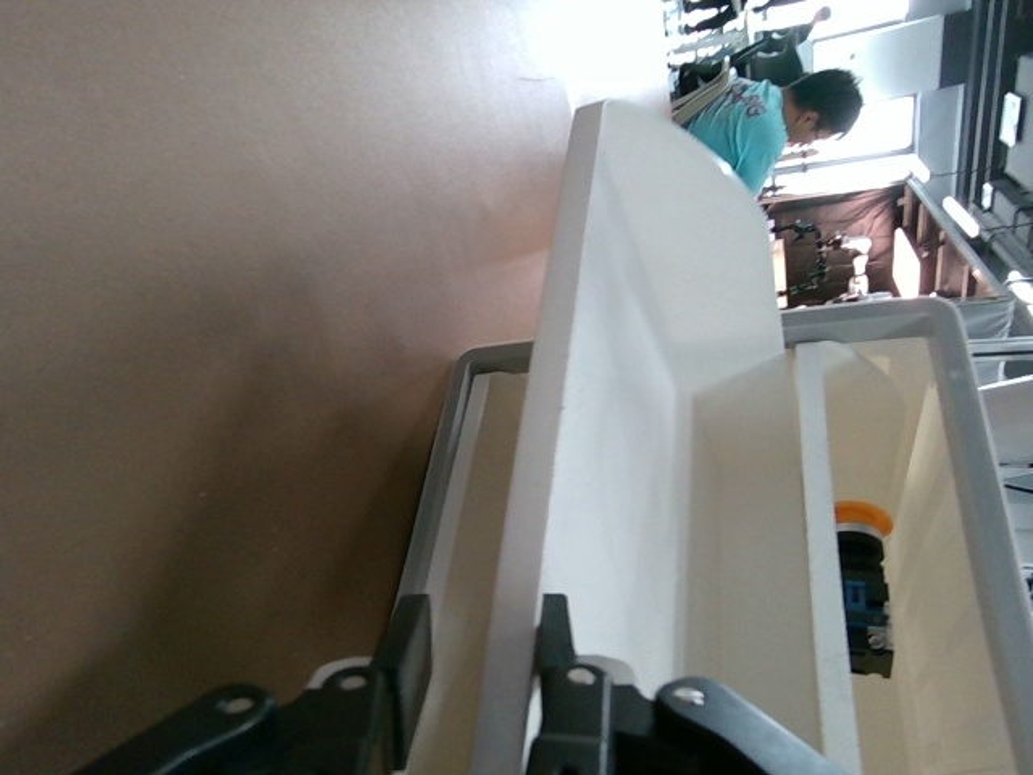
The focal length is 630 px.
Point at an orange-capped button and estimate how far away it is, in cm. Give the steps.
Position in the image: (861, 565)
Endpoints: (863, 501), (865, 675)
Size in the image = √((865 − 863)² + (675 − 501)²) = 174 px
Physical size ≈ 8.7 cm
Distance from the camera = focal length × physical size ÷ size in the image = 630 × 8.7 ÷ 174 = 31.5 cm
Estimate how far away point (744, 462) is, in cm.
35.7
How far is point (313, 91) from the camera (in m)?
0.30
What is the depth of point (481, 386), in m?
0.41
